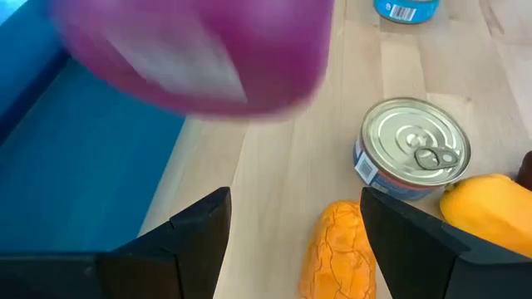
* **fingertips to the orange pastry:** 8.6 centimetres
* **wrist-cam TCP alignment to the yellow fruit:** 14.9 centimetres to the right / 4.9 centimetres down
* **TCP to the yellow fruit along tool axis:** 7.2 centimetres
* **distance, fingertips to the sealed can:** 15.7 centimetres
